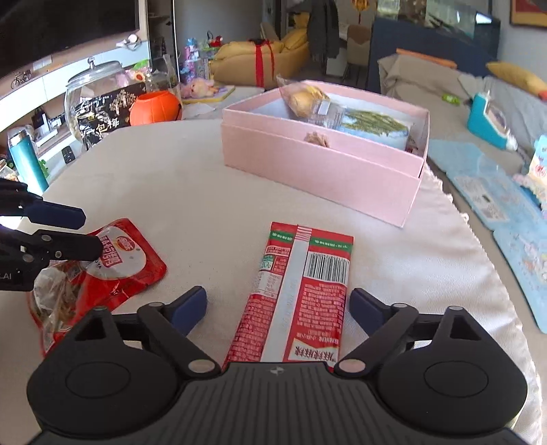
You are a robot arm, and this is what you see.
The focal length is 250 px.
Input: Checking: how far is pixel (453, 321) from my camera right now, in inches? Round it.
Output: About 3 in from the camera.
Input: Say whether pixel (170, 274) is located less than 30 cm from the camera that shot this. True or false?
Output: true
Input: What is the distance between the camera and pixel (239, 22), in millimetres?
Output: Maybe 3237 mm.
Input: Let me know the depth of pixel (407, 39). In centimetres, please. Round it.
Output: That's 115 cm.
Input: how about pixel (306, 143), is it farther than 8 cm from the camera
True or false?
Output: true
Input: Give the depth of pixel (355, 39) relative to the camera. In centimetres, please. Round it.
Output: 215 cm.
